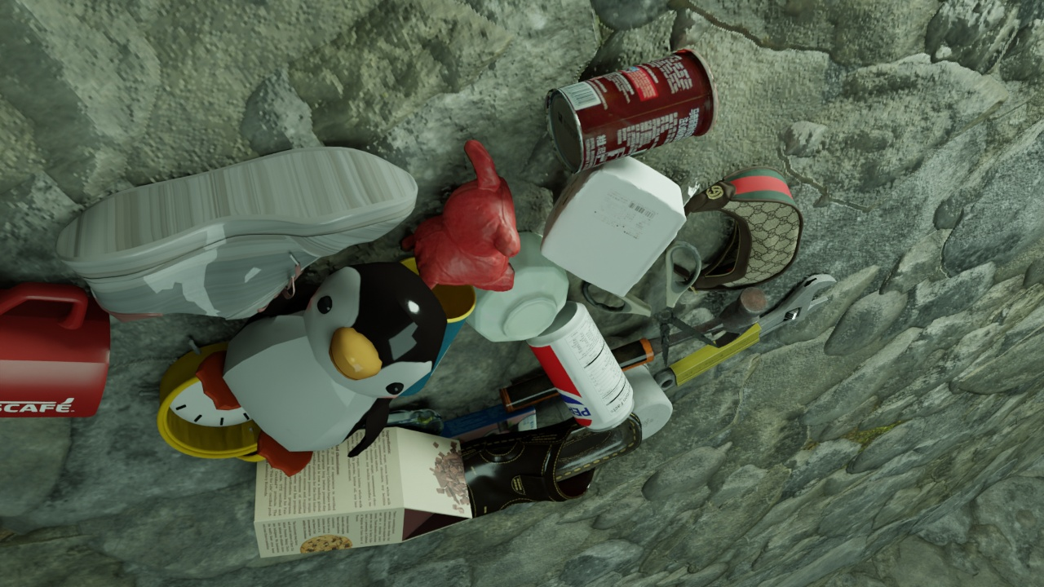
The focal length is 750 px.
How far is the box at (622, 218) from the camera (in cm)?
69.8
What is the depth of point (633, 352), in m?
0.866
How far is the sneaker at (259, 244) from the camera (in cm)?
53.4
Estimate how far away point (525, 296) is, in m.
0.684
